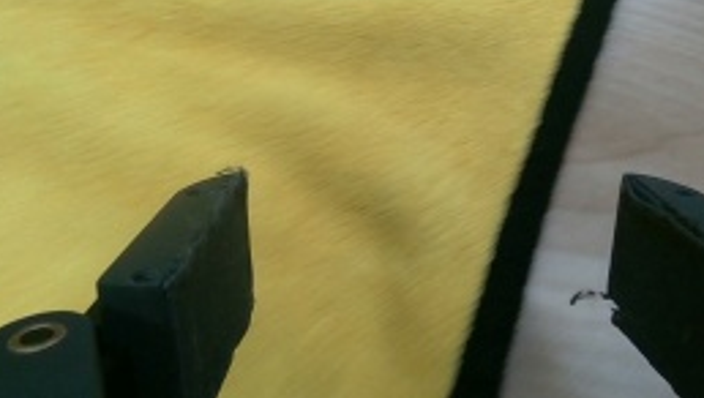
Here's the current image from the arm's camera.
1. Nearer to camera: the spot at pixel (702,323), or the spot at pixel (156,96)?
The spot at pixel (702,323).
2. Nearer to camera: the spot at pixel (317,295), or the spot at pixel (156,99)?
The spot at pixel (317,295).
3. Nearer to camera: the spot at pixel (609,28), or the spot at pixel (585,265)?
The spot at pixel (585,265).
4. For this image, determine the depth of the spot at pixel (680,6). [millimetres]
Roughly 165 mm.
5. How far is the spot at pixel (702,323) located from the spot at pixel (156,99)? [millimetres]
Roughly 135 mm.
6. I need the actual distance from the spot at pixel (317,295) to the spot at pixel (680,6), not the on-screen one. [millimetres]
Roughly 133 mm.
